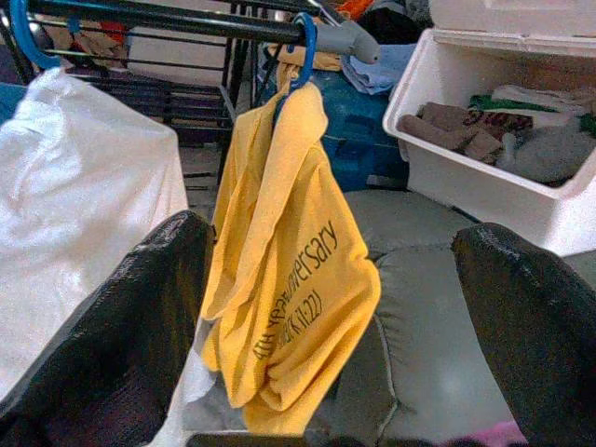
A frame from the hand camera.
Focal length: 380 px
### Let me know the depth of pixel column 216, row 427.
Maybe 846 millimeters.

### Let me know the depth of pixel column 576, row 234.
Around 586 millimeters.

### Depth reading at pixel column 507, row 171?
About 615 millimeters from the camera.

### Which one is farther, camera-wise: pixel column 463, row 283 or pixel column 121, row 294?
The more distant is pixel column 463, row 283.

### How far back from the lens is pixel column 422, row 260?
Close to 535 millimeters.

